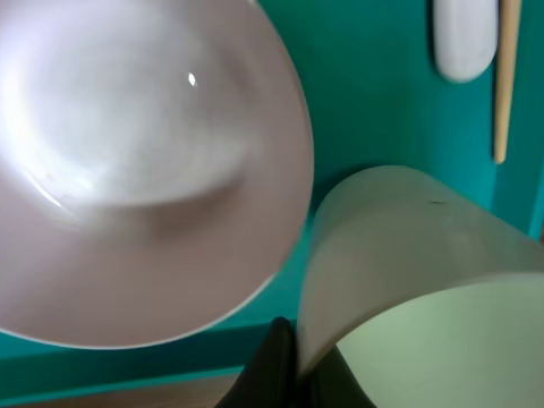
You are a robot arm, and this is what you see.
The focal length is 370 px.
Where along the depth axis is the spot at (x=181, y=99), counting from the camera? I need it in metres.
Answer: 0.133 metres
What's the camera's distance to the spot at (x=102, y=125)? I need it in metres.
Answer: 0.135 metres
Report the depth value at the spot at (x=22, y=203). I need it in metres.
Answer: 0.136 metres
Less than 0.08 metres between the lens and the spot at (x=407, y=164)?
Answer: no
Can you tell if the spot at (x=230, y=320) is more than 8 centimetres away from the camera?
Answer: yes
